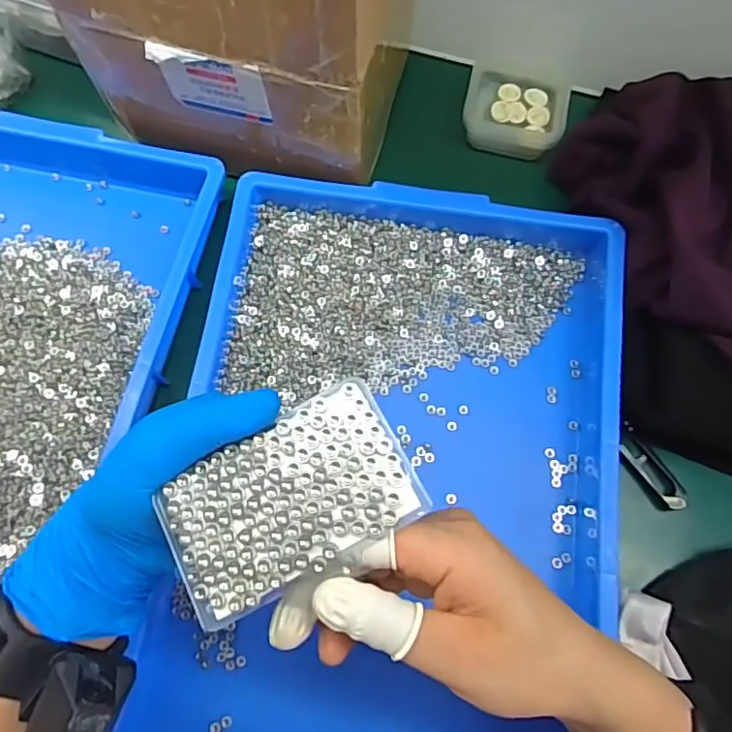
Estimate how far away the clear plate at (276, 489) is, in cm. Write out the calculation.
Edge pixels: (179, 572), (401, 444)
Physical span ≈ 9.9 cm
Span in the image = sqrt((401 - 179)^2 + (572 - 444)^2) = 256 px
Focal length ≈ 580 px
Distance = focal length * physical span / span in the image = 580 * 9.9 / 256 = 22.4 cm
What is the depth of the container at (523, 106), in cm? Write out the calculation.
Edge pixels: (463, 103), (566, 123)
Physical span ≈ 8.9 cm
Span in the image = sqrt((566 - 463)^2 + (123 - 103)^2) = 105 px
Distance = focal length * physical span / span in the image = 580 * 8.9 / 105 = 49.2 cm
